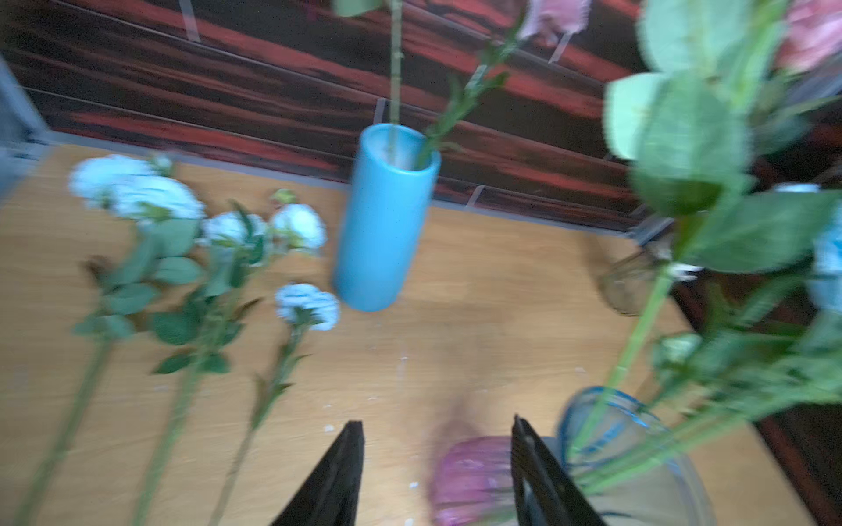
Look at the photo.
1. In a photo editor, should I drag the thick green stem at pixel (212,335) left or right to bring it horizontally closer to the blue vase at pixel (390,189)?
Right.
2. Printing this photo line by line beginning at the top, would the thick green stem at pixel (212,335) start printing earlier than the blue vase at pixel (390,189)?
No.
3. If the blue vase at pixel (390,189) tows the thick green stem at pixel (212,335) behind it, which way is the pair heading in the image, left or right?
Right.
